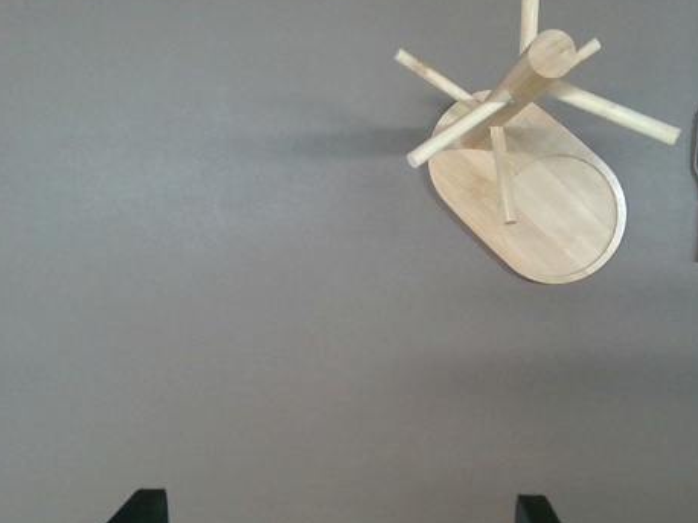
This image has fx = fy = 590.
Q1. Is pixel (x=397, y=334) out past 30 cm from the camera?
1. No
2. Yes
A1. 2

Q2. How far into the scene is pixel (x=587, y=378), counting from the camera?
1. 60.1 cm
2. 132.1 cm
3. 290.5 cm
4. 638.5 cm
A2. 1

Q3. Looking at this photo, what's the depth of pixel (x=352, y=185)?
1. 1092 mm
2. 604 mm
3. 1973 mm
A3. 2

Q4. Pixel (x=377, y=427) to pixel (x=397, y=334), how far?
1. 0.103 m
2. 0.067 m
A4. 1

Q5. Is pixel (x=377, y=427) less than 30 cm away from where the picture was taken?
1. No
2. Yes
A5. 1

